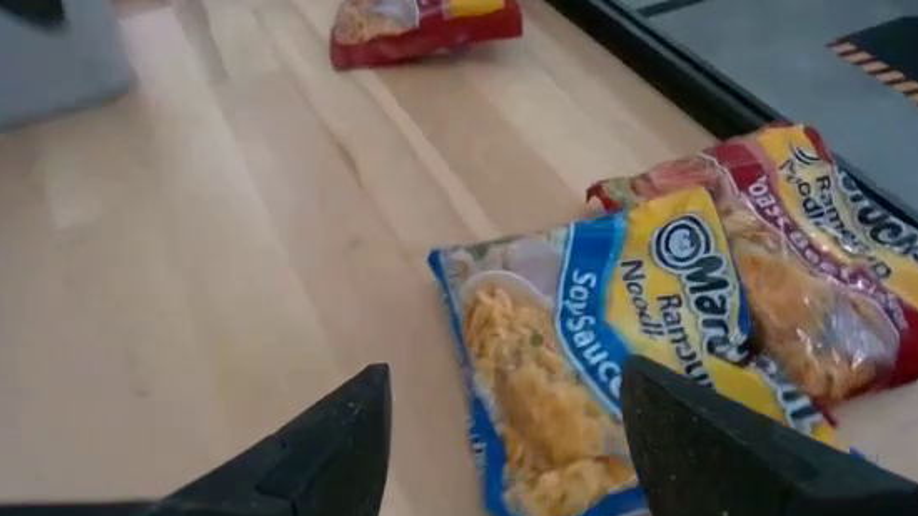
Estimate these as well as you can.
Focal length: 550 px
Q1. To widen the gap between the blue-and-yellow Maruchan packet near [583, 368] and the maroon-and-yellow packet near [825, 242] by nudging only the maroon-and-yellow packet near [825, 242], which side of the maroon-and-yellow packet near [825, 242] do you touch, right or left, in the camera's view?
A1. Left

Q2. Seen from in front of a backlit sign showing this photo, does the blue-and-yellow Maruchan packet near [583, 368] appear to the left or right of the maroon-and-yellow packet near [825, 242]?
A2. Left

